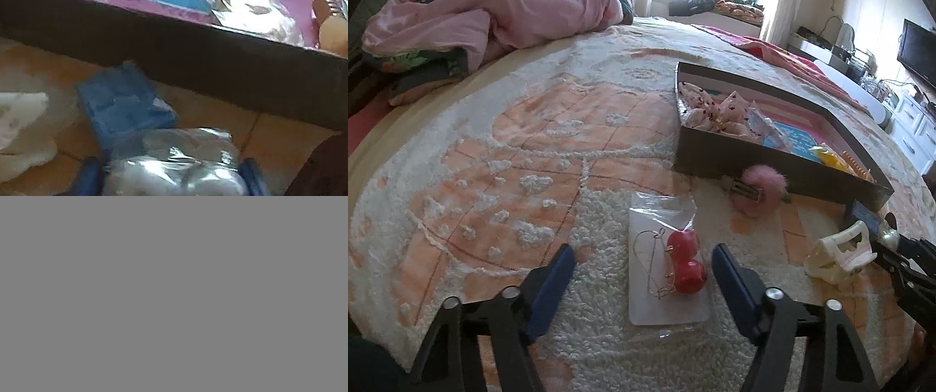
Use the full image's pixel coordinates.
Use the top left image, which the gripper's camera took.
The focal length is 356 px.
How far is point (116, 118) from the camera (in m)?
0.126
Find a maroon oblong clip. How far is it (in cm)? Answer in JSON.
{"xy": [341, 180], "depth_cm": 11.4}
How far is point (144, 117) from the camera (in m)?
0.126
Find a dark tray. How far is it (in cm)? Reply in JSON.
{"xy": [174, 53], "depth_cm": 15.6}
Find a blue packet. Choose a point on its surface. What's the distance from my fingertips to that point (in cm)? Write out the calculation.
Where the fingertips would meet: pixel (172, 177), depth ≈ 12.9 cm
Blue packet: pixel (124, 105), depth ≈ 13.0 cm
Forward = object depth - fingertip depth = 13.0 - 12.9 = 0.1 cm
Right of the fingertips ≈ -1.7 cm
Down from the fingertips ≈ -2.7 cm
Straight-line distance = √(forward² + right² + down²) = √(0.1² + (-1.7)² + (-2.7)²) = 3.2 cm
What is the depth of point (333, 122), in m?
0.148
